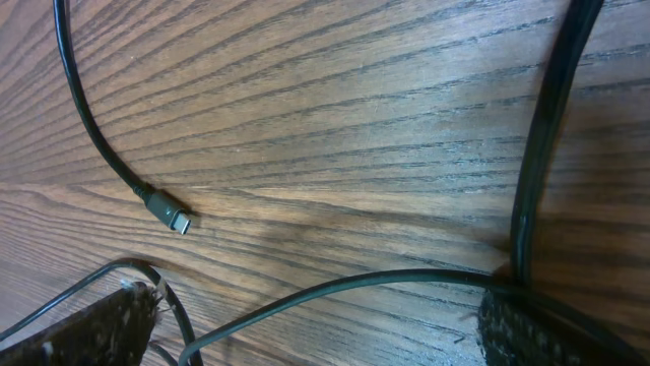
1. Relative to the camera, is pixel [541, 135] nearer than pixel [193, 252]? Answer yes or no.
Yes.
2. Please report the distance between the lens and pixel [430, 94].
3.7 in.
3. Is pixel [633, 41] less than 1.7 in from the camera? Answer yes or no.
No.
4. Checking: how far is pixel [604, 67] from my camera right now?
2.9 in.
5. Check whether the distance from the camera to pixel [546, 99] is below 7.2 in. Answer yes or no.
Yes.
